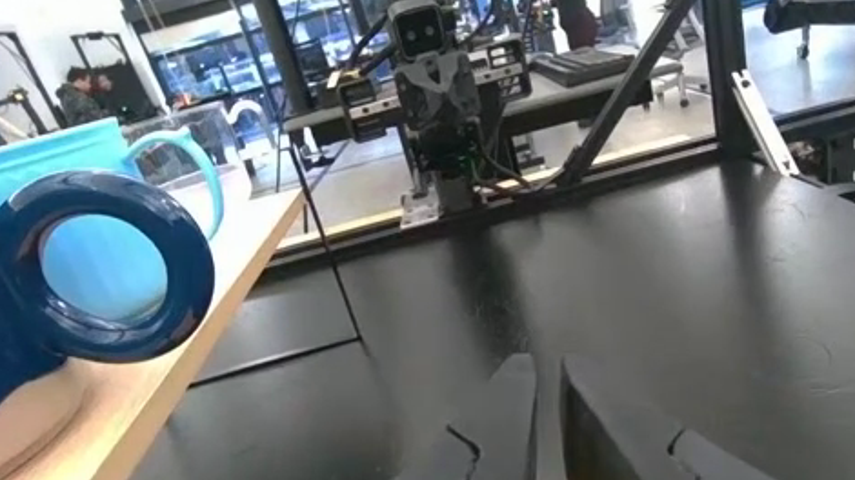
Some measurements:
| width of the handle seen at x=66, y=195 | 5.8 cm. |
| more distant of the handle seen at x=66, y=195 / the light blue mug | The light blue mug. |
